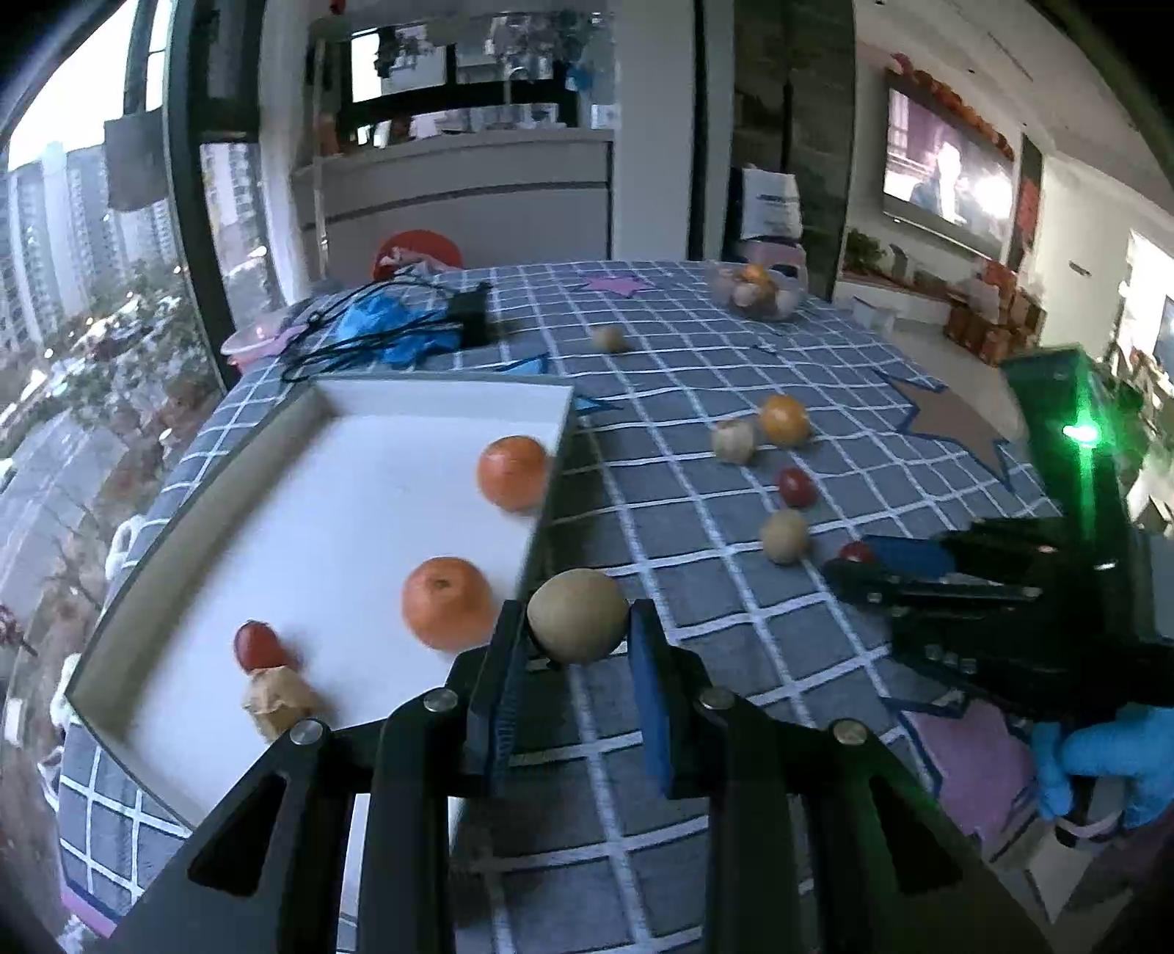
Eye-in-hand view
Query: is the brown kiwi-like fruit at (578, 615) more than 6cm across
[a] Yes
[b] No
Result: b
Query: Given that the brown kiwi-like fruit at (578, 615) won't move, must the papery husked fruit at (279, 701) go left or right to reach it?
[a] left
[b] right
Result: b
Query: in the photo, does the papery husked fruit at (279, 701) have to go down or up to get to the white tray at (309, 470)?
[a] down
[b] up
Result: b
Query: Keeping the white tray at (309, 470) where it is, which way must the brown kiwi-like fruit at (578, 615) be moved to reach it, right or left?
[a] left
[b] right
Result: a
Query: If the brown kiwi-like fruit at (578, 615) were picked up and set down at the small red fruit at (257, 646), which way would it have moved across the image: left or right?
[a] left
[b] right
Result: a
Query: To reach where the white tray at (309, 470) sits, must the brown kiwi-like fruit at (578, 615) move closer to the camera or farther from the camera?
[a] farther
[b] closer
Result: a
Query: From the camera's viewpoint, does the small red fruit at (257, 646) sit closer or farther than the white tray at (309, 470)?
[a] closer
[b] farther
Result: a
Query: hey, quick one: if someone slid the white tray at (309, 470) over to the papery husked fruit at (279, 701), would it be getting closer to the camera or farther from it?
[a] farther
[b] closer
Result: b
